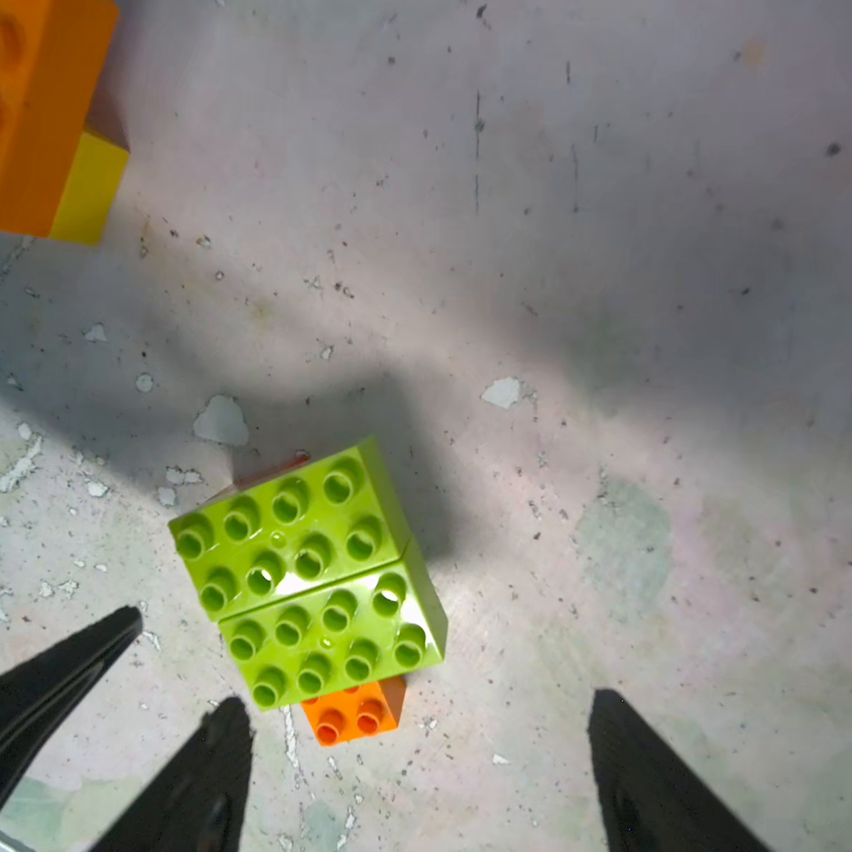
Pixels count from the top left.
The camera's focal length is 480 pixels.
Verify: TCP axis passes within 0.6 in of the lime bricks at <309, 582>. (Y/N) N
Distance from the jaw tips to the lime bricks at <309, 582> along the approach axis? 0.042 m in the pointing direction.
